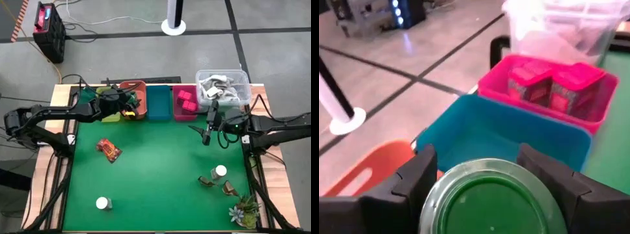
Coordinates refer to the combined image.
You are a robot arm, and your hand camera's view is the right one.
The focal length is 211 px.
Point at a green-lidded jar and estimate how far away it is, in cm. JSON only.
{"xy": [493, 201], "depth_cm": 6.8}
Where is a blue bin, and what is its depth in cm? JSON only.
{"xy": [503, 133], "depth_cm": 34.2}
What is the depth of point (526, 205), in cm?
6.6
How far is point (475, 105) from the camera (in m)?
0.341
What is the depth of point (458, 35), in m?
2.947
